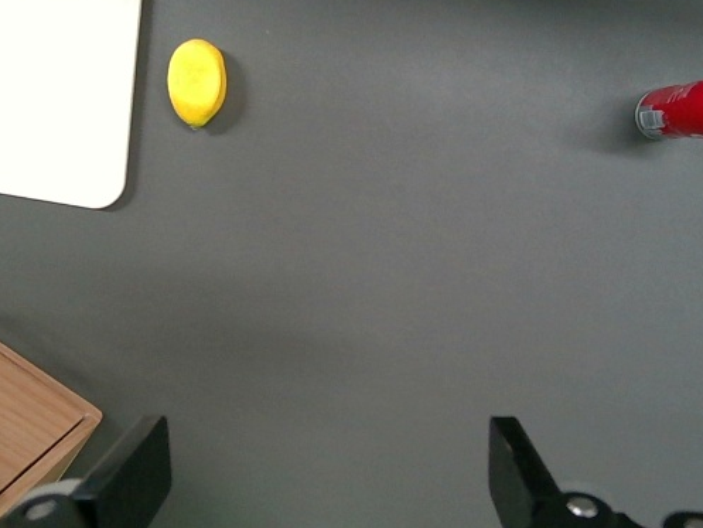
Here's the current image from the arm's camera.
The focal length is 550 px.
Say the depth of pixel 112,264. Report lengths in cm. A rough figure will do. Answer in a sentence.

It's 62 cm away.

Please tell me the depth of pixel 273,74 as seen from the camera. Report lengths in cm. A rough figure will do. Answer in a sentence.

The depth is 57 cm.

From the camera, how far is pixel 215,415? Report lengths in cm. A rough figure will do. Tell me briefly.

Close to 66 cm.

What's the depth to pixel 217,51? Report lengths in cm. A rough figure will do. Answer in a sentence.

I'd say 54 cm.

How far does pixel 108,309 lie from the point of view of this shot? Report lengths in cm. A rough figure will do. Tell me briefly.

Depth: 63 cm.

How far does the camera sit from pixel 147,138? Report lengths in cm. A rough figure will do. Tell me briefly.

59 cm, roughly.

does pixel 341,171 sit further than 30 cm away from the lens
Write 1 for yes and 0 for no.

1

